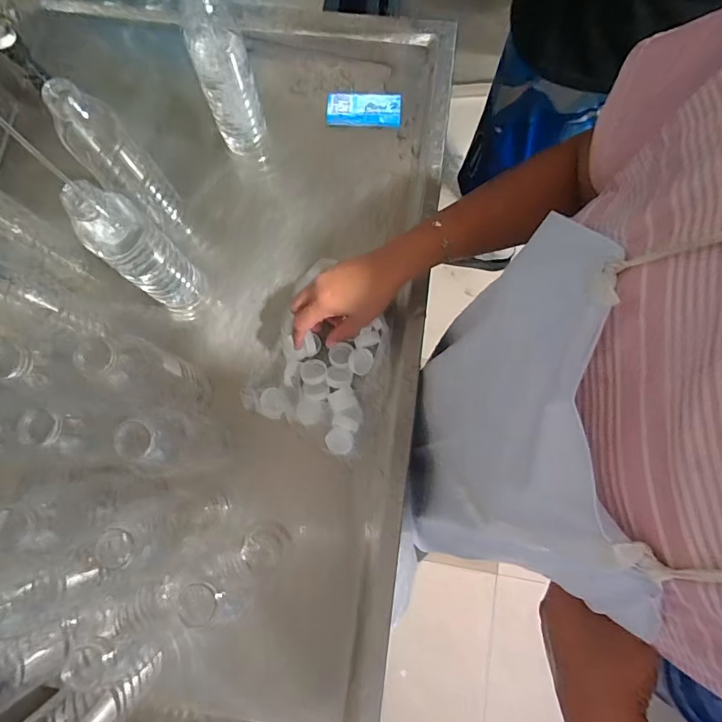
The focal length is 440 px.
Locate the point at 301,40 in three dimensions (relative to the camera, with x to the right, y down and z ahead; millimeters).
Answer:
(-85, -459, 636)

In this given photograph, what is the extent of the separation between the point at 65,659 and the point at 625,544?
47.2cm

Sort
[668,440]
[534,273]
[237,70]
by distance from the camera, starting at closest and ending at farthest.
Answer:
[668,440], [534,273], [237,70]

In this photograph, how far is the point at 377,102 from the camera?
61.3 centimetres

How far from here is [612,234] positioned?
0.847 feet

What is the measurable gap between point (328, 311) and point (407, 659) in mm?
1549

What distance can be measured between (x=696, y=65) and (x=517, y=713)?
1871 mm

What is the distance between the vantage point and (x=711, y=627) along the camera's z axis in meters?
0.201

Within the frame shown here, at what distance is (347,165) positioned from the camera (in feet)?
1.977

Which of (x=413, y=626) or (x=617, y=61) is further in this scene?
(x=413, y=626)

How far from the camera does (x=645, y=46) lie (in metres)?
0.329

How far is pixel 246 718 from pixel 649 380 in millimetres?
522

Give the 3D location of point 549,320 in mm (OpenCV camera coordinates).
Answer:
(120, -26, 282)

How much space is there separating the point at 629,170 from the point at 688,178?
0.209 feet

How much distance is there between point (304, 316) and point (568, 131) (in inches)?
22.01

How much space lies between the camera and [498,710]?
1502 mm

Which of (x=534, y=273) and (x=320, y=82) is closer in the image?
(x=534, y=273)

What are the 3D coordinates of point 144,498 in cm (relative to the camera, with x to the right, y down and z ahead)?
(-24.2, 15.4, 49.5)

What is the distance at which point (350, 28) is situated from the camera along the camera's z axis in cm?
63.4

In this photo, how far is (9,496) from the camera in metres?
0.391

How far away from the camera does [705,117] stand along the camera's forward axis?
9.13 inches

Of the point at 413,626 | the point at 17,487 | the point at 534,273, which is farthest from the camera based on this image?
the point at 413,626
